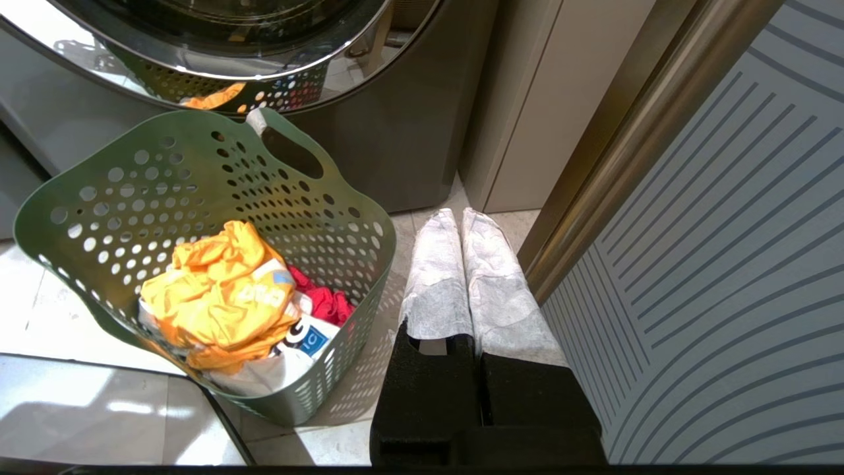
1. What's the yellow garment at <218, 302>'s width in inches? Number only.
7.9
